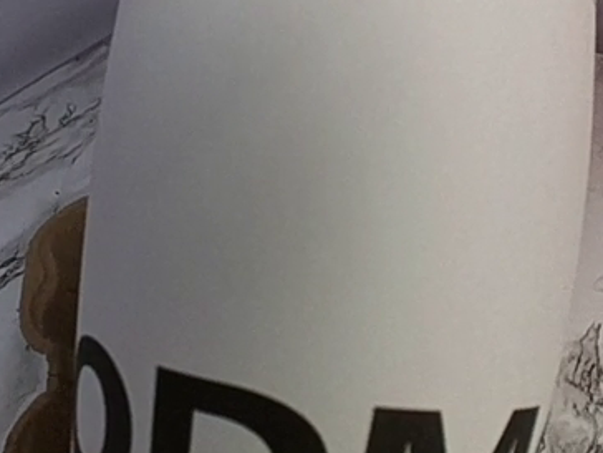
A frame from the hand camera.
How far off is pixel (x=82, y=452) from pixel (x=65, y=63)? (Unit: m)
Around 0.504 m.

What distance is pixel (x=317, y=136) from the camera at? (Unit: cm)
About 5.3 cm from the camera.

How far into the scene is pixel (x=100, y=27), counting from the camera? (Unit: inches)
Pixel (x=100, y=27) sits about 21.7 in away.

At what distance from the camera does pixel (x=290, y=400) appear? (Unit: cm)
The depth is 5.2 cm.

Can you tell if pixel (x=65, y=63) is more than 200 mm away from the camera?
Yes.

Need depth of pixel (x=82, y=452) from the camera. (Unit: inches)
Close to 2.6 in.

